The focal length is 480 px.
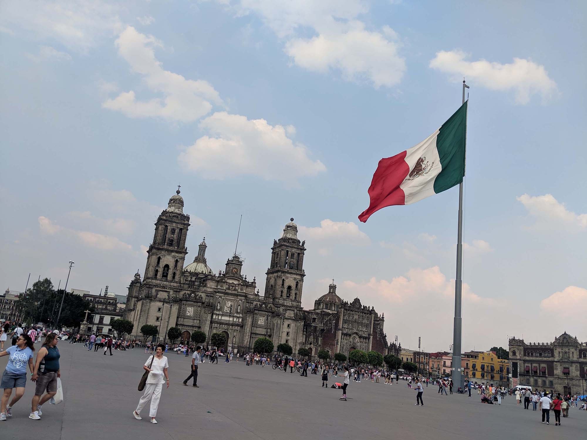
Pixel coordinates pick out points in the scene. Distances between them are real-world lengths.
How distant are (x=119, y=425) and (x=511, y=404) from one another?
106 feet

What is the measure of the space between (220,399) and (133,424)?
564 centimetres

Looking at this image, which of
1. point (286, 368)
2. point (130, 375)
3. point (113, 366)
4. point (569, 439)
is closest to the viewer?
point (569, 439)

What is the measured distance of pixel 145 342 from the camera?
235ft

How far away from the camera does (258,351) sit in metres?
73.4

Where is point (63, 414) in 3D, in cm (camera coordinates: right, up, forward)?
(-431, -365, 900)

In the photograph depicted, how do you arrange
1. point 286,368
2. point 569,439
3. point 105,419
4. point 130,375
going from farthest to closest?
point 286,368 → point 130,375 → point 569,439 → point 105,419

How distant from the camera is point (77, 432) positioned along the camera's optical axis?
7633 mm

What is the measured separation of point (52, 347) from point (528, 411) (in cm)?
2548

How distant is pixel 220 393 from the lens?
51.8ft

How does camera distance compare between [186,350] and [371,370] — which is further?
[371,370]

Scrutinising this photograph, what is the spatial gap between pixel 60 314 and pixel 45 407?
3053 inches

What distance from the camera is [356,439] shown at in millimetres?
9531

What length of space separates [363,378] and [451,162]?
43917mm

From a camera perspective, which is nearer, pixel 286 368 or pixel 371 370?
pixel 286 368

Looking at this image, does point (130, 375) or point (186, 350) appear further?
point (186, 350)

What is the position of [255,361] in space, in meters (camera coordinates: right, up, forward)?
(-4.46, -16.63, 56.19)

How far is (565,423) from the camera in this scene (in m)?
20.5

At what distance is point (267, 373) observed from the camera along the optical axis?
3569 centimetres

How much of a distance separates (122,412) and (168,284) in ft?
238

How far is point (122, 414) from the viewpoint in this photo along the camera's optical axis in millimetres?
9617

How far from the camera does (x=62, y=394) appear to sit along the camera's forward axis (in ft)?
28.5

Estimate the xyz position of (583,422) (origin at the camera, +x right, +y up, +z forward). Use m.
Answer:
(13.62, -9.49, 22.48)
